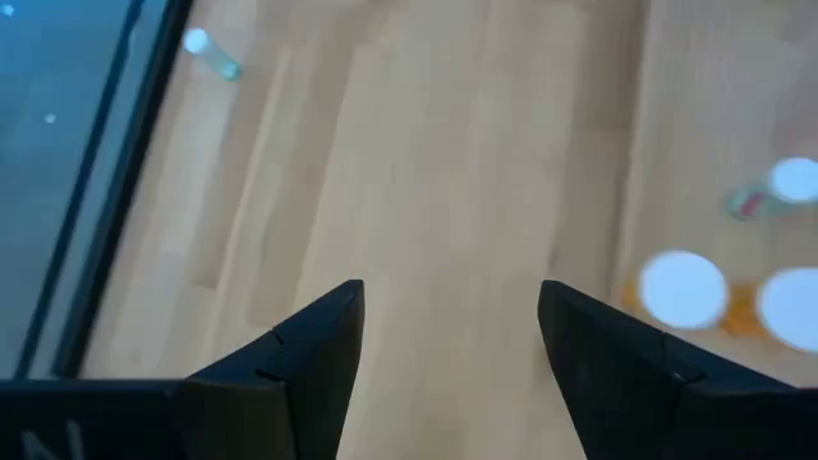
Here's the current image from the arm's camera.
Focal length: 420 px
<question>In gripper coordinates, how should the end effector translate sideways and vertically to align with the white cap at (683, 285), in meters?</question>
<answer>Shift 0.148 m to the right and 0.055 m down.</answer>
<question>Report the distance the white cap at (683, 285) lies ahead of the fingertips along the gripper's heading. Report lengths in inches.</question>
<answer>4.7 in more.</answer>
